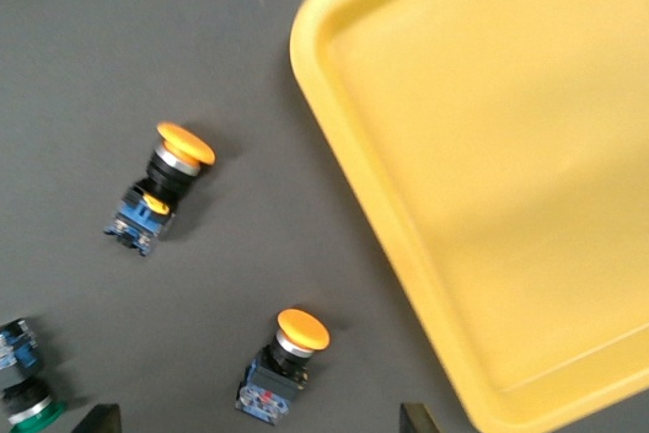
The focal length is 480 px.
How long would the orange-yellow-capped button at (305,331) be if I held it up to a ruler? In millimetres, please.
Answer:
approx. 38 millimetres
